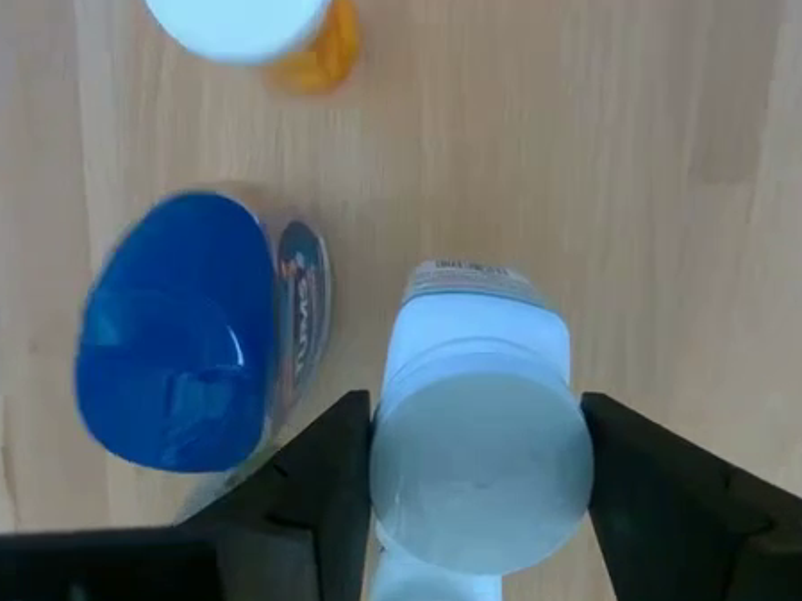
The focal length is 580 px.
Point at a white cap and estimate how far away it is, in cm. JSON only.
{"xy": [240, 29], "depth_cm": 13.1}
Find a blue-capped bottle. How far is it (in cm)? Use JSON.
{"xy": [204, 333], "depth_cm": 12.3}
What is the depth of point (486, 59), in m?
0.193
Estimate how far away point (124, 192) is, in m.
0.248
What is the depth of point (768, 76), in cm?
23.1
